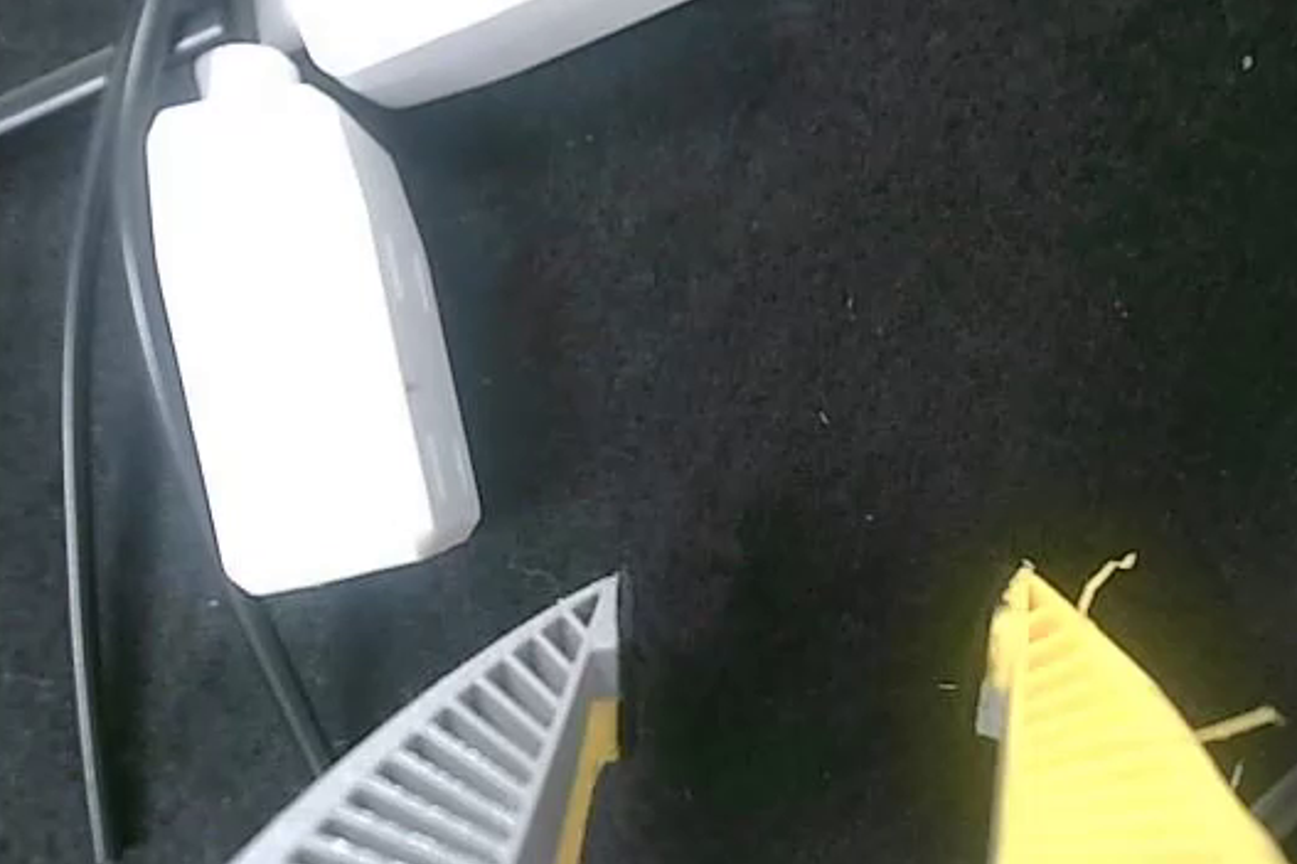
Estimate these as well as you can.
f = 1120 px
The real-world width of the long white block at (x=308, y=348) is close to 2.9 cm.
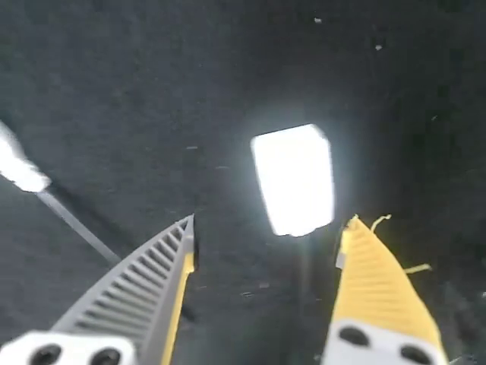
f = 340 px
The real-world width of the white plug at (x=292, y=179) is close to 3.7 cm.
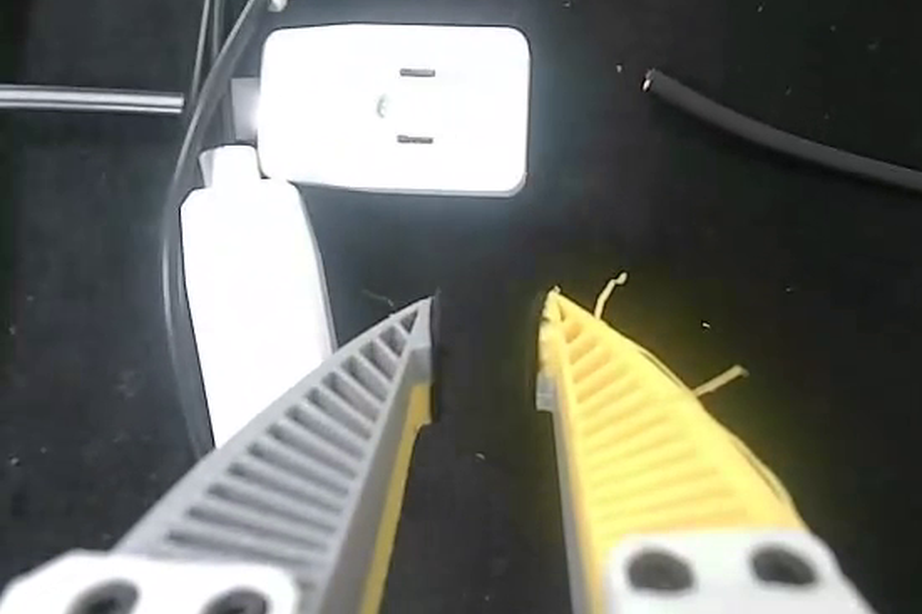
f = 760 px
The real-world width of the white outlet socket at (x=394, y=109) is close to 3.0 cm.
